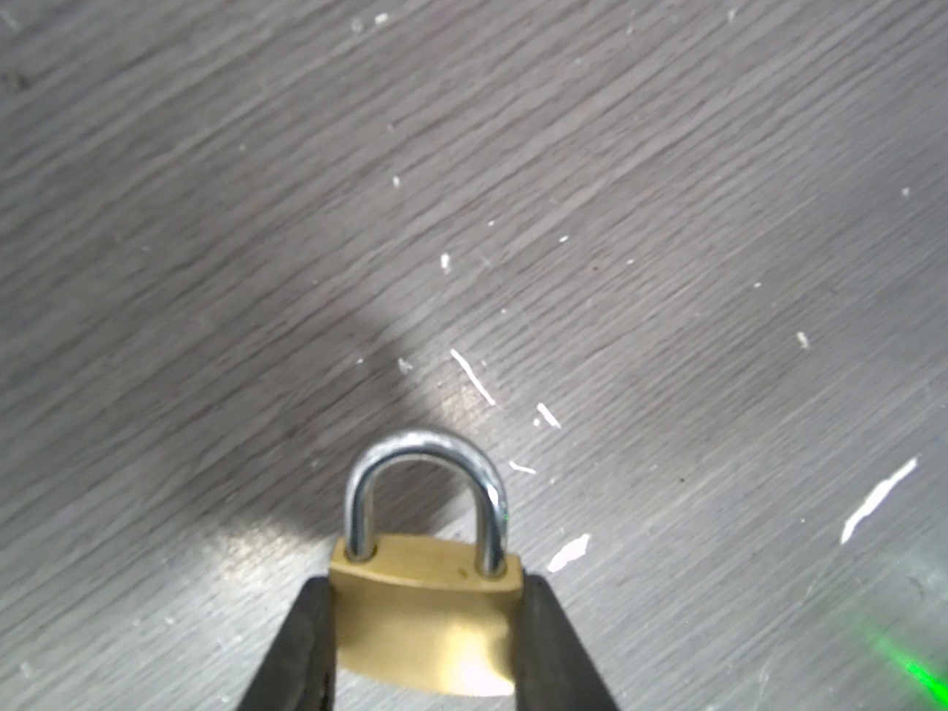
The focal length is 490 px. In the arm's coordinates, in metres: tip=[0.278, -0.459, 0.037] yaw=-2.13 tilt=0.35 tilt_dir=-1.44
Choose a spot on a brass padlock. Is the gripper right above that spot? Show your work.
Brass padlock: pixel (424, 632)
Where the gripper would land: (417, 612)
Error right in the picture: about 0.000 m
Error up in the picture: about 0.002 m
Picture right, in the arm's axes = (cos(yaw), sin(yaw)) = (cos(-2.13), sin(-2.13)) = (-0.531, -0.848)
Picture up, in the arm's axes = (-sin(yaw), cos(yaw)) = (0.848, -0.531)
Move = error right * picture right + error up * picture up = 0.000 * (-0.531, -0.848) + 0.002 * (0.848, -0.531) = (0.002, -0.001) m
Target = tip + move = (0.278, -0.459) + (0.002, -0.001) = (0.280, -0.460) m
Distance to move = sqrt(0.002^2 + (-0.001)^2) = 0.002 m
Lined up (within 0.02 m)? 0.002 < 0.02, so yes
